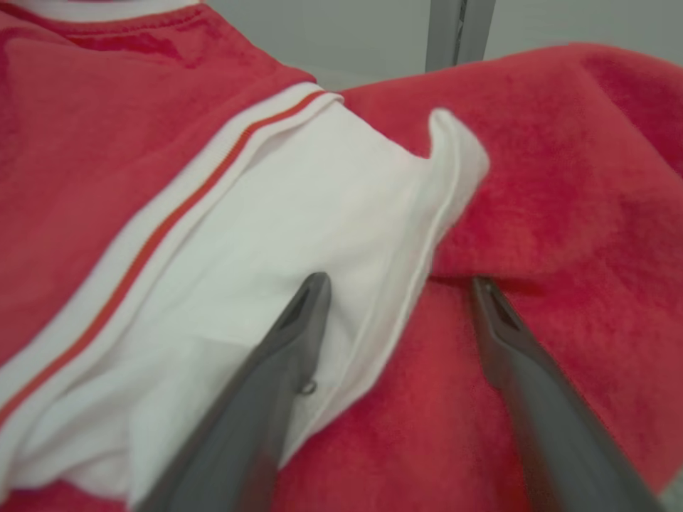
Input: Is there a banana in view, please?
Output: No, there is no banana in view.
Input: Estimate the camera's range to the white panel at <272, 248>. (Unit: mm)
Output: 111 mm
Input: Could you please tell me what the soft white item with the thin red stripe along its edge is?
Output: It appears to be a piece of white fabric, possibly part of a garment, with a red stripe along its trim.
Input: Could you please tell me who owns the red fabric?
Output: I'm sorry, but I can't tell who owns the red fabric from this photo.
